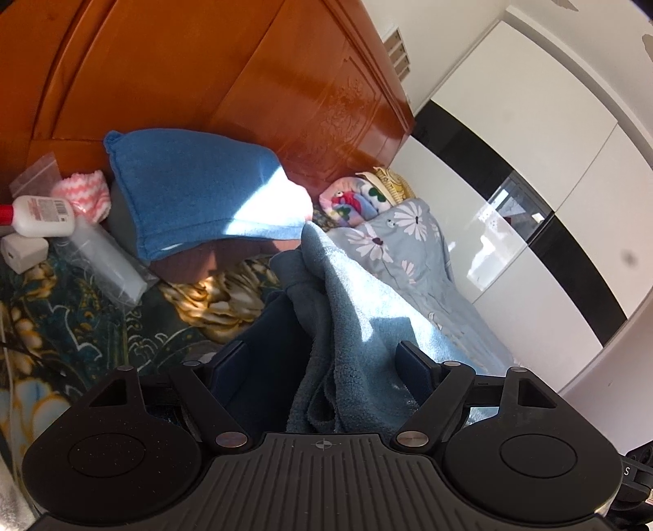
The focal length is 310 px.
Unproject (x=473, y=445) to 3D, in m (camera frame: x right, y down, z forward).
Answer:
(0.034, 0.037, 0.055)

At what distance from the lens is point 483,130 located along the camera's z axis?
153.5 centimetres

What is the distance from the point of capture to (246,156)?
483 millimetres

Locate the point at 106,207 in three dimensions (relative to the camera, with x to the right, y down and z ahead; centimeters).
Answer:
(-29.7, -10.0, 33.3)

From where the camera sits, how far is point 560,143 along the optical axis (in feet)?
4.393

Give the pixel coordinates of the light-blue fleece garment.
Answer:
[359,323]

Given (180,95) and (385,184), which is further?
(385,184)

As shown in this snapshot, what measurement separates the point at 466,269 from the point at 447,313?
2.713 ft

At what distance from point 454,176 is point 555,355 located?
140.3 centimetres

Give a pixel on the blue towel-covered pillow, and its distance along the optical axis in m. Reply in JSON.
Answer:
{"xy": [196, 192], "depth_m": 0.359}

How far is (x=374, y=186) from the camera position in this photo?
1082mm

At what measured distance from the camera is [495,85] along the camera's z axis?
55.99 inches

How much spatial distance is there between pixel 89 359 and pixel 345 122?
33.23 inches

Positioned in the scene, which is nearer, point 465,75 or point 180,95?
point 180,95

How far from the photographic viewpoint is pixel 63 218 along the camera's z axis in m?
0.266

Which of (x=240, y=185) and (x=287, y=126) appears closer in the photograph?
(x=240, y=185)

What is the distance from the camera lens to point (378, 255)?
871mm

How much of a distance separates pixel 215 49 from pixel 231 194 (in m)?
0.228

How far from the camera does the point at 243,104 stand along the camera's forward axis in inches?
18.16
